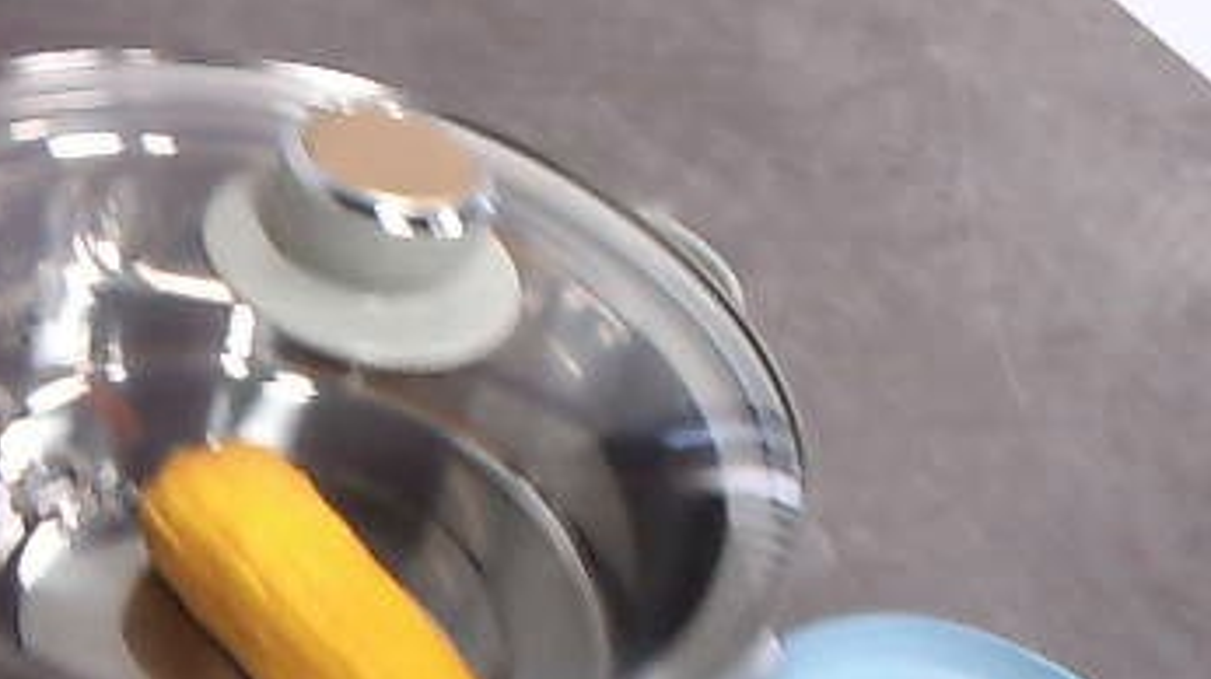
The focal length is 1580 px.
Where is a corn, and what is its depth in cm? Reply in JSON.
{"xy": [264, 561], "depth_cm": 39.1}
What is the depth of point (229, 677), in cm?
40.8
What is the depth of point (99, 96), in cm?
40.9
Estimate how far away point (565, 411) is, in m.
0.465
